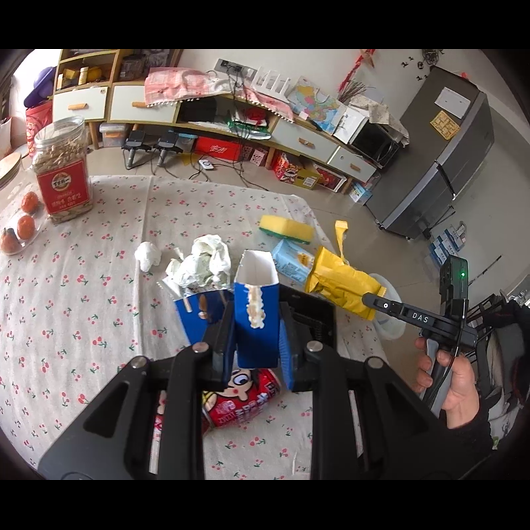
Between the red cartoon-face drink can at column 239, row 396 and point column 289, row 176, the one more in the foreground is the red cartoon-face drink can at column 239, row 396.
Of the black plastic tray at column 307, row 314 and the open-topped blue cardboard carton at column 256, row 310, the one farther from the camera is the black plastic tray.
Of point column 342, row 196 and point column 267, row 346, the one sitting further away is point column 342, row 196.
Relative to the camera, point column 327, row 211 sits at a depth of 49 inches.
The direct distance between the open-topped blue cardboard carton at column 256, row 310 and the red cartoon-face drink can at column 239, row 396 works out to 5 inches.
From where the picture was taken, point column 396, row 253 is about 56 inches away.
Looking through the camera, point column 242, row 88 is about 31 inches away.
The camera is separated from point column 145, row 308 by 8 inches.
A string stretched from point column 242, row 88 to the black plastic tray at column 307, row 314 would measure 43 inches.
